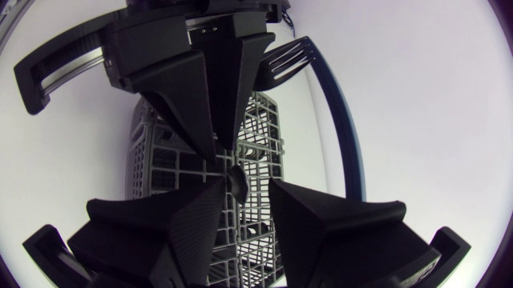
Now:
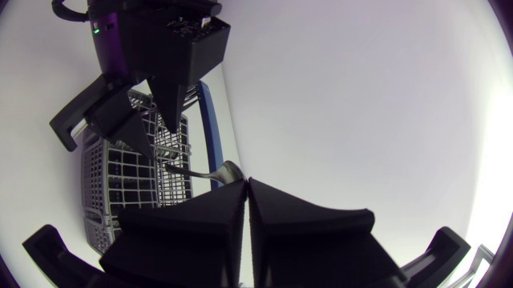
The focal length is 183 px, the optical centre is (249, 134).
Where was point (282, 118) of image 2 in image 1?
[372, 119]
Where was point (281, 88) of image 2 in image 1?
[369, 84]
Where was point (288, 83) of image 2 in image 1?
[376, 78]
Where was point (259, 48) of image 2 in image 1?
[340, 41]
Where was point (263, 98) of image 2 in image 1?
[350, 95]
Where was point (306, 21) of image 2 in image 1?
[382, 10]
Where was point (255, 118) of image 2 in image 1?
hidden
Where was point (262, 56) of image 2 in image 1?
[344, 50]
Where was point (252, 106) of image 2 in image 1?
hidden
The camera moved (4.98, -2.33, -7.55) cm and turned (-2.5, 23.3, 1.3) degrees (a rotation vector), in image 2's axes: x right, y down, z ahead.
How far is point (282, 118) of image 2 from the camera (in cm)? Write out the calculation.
In image 1: (372, 119)
Lens distortion: too large to triangulate
Estimated depth: about 71.8 cm
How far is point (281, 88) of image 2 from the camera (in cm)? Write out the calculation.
In image 1: (369, 84)
Lens distortion: too large to triangulate
Estimated depth: about 72.2 cm
